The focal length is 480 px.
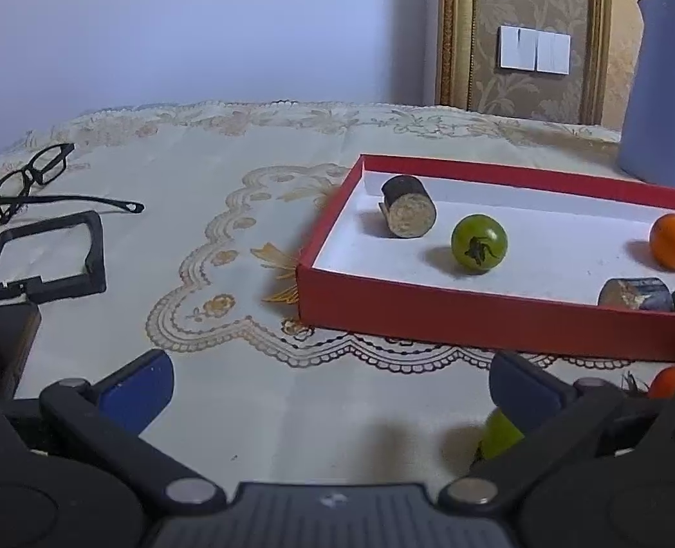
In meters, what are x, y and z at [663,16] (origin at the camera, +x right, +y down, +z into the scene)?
(0.358, -0.271, 0.376)

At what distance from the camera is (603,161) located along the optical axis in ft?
1.664

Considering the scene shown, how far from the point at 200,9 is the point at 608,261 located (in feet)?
2.985

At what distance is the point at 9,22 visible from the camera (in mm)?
794

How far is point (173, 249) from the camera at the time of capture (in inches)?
12.17

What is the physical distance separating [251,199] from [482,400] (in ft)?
0.832

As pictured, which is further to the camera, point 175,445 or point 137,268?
point 137,268

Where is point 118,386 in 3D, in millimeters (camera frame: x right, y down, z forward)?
(-51, 27, 102)

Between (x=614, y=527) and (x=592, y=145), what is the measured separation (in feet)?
2.070

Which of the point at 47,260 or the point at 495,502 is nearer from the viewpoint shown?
the point at 495,502

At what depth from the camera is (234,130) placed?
561 mm

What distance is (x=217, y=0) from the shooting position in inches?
33.53

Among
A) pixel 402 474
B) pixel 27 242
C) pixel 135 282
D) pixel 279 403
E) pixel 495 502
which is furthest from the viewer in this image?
pixel 27 242

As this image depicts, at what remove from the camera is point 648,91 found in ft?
1.388

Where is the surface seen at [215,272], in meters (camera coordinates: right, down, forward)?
(-0.074, -0.001, 0.283)

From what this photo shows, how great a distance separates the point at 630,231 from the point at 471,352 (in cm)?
21.4

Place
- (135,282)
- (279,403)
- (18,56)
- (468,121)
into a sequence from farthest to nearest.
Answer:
(18,56)
(468,121)
(135,282)
(279,403)

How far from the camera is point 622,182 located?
0.342 metres

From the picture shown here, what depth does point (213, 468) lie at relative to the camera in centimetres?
16.5

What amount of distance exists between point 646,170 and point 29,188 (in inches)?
25.20

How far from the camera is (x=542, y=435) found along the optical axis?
3.03 inches

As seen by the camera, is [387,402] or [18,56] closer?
[387,402]

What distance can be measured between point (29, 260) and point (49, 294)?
65 millimetres
